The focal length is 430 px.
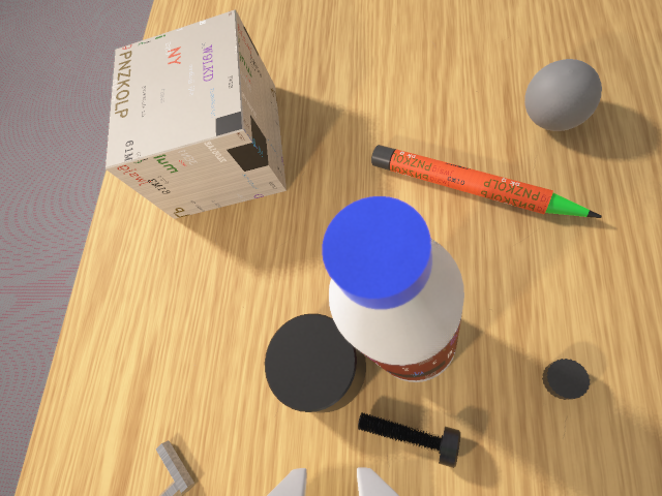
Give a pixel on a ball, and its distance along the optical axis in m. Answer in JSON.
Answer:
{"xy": [563, 95], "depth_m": 0.254}

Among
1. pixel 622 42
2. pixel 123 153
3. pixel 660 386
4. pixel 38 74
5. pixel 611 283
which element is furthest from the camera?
pixel 38 74

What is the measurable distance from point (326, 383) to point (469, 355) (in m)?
0.086

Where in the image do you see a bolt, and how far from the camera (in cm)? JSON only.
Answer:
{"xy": [405, 435], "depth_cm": 23.3}

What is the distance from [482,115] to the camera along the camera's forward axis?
30.5cm

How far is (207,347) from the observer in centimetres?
29.3

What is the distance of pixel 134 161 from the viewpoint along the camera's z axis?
0.267 meters

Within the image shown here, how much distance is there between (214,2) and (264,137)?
21.9 cm

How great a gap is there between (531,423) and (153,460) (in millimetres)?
228

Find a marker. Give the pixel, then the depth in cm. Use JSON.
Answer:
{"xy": [477, 183], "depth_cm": 27.3}

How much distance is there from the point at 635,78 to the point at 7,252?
5.781 feet

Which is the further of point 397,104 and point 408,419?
point 397,104

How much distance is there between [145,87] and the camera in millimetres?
286

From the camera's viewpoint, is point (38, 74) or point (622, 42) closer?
point (622, 42)

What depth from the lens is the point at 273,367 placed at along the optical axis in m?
0.243

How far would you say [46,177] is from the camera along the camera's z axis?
61.15 inches

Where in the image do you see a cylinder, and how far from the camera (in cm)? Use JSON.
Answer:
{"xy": [313, 365], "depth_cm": 23.8}

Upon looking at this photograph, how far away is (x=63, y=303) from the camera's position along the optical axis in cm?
133.5

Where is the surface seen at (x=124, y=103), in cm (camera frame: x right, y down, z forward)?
(-13.7, -9.5, 28.5)

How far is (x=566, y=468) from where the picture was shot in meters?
0.221

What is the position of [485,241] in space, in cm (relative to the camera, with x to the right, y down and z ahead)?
(9.8, -0.4, 27.3)

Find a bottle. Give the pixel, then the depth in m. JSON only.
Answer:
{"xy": [388, 276], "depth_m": 0.114}

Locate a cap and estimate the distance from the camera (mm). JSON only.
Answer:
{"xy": [566, 379], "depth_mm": 225}
